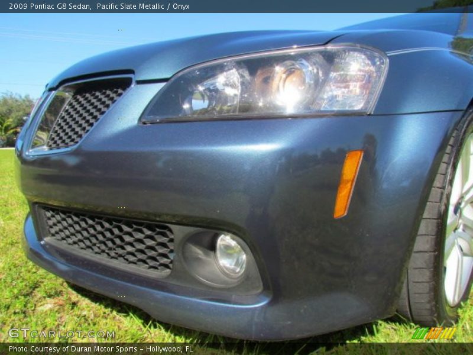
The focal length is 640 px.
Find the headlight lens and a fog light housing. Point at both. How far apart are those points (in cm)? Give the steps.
Headlight lens: at (275, 85), depth ~ 149.3 cm
Fog light housing: at (230, 255), depth ~ 156.9 cm
Gap in the image plane ~ 42.2 cm
Depth gap = 156.9 - 149.3 = 7.6 cm
Total distance = sqrt(gap in the image plane**2 + depth gap**2) = sqrt(42.2**2 + 7.6**2) = 42.9 cm
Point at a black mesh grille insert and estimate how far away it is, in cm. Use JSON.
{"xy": [112, 238], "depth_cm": 171.0}
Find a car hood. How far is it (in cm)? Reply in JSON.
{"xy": [187, 52], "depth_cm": 161.5}
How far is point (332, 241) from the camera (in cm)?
142.1
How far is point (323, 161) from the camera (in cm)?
139.6
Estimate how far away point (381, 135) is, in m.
1.41
